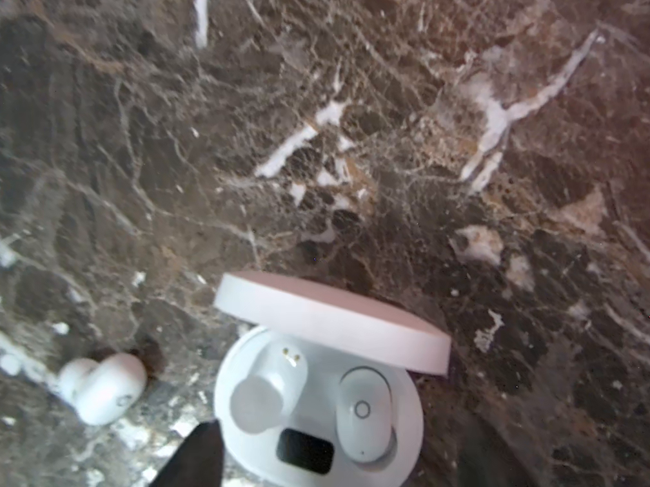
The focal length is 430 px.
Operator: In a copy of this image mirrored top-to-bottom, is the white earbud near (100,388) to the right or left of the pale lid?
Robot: Left.
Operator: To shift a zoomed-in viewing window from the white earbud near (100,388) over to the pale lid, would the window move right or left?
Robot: Right.
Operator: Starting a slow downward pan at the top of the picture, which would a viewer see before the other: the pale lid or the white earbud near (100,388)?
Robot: The pale lid.
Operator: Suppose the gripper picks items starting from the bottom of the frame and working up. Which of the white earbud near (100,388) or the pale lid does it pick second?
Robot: The pale lid.
